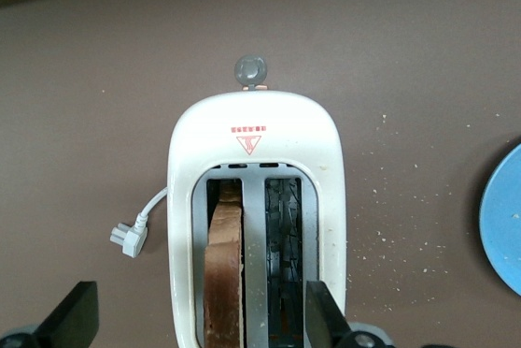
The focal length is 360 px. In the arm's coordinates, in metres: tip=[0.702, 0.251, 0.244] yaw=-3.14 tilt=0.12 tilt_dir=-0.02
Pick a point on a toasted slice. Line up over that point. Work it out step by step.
Toasted slice: at (224, 278)
Going straight down, the gripper lands at: (211, 266)
Offset right in the picture: about 0.007 m
Offset up in the picture: about -0.005 m
Picture right, in the arm's axes = (cos(yaw), sin(yaw)) = (cos(-3.14), sin(-3.14)) = (-1.000, -0.002)
Picture up, in the arm's axes = (-sin(yaw), cos(yaw)) = (0.002, -1.000)
Move = offset right * picture right + offset up * picture up = 0.007 * (-1.000, -0.002) + (-0.005) * (0.002, -1.000) = (-0.007, 0.005) m
Goal = tip + move = (0.702, 0.251) + (-0.007, 0.005) = (0.695, 0.256) m
Distance to move = sqrt((-0.007)^2 + 0.005^2) = 0.009 m
Already lined up (within 0.02 m)? 0.009 < 0.02, so yes
